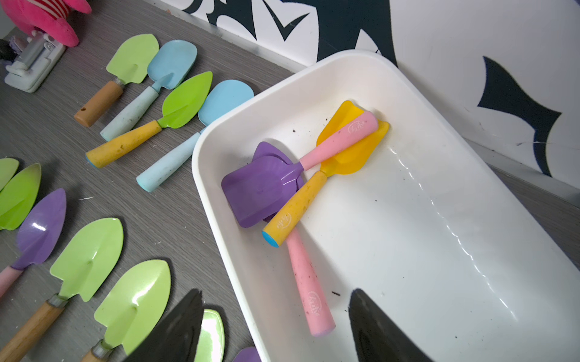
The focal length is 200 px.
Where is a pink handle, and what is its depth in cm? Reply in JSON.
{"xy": [363, 126], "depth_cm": 23.4}
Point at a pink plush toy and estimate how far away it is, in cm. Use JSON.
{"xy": [43, 14], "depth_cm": 34.5}
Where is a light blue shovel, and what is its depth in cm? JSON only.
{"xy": [170, 65], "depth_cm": 34.4}
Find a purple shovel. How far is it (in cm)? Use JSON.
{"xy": [39, 231], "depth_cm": 29.1}
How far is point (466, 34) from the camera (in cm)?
20.0
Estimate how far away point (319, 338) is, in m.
0.22
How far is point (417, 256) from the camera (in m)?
0.23
